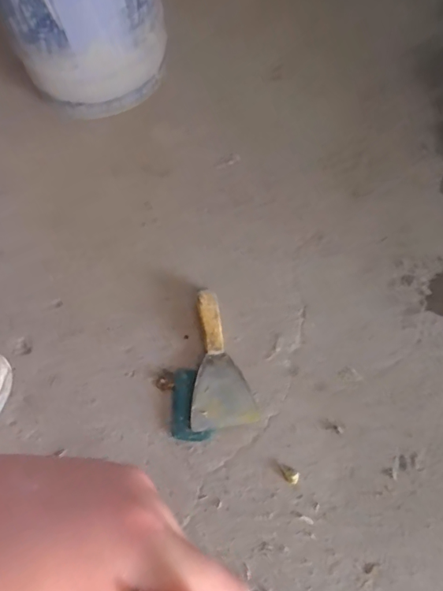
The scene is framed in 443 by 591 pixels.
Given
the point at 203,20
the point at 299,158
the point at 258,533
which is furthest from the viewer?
the point at 203,20

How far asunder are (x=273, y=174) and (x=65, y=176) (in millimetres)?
364

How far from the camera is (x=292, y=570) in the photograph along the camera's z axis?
58.4 cm

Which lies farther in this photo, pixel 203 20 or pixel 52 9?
pixel 203 20

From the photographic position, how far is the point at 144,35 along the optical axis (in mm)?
762

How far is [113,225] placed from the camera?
0.774m

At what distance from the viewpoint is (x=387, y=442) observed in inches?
24.91

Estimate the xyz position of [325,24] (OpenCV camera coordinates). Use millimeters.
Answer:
(210, -551, 945)

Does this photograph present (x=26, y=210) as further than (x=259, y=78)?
No

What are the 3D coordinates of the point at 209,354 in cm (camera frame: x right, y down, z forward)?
(-1.8, 8.5, 67.4)

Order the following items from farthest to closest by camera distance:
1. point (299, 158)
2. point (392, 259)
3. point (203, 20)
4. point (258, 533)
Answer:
point (203, 20)
point (299, 158)
point (392, 259)
point (258, 533)

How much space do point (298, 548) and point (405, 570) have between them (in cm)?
13.4

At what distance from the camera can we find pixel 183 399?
0.658 m

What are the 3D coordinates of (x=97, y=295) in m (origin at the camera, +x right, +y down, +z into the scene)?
(-0.193, 0.001, 0.724)

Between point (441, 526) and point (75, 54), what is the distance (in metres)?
0.858

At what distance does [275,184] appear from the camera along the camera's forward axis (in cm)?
79.2

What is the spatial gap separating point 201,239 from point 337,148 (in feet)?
0.973

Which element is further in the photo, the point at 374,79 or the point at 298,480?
the point at 374,79

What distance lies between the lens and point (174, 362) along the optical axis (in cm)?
68.1

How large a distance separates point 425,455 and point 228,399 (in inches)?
10.80

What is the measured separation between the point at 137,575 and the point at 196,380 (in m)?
0.545

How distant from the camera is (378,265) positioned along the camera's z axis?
72.8 centimetres

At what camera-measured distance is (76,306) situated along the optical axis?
721 mm
